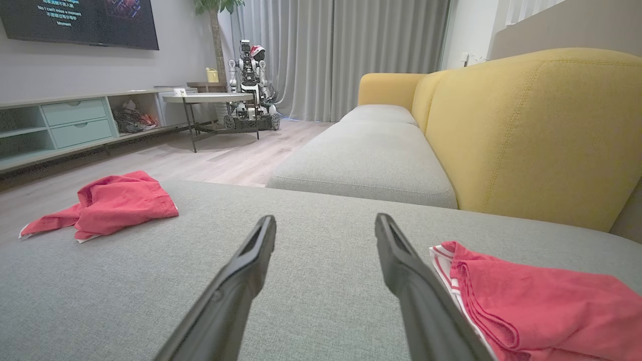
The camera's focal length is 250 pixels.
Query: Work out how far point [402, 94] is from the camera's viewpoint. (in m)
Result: Around 2.423 meters
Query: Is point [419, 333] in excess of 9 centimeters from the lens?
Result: No
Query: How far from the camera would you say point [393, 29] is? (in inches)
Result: Around 119.3 inches
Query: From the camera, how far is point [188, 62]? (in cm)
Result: Around 276.4 centimeters
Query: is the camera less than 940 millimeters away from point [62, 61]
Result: No
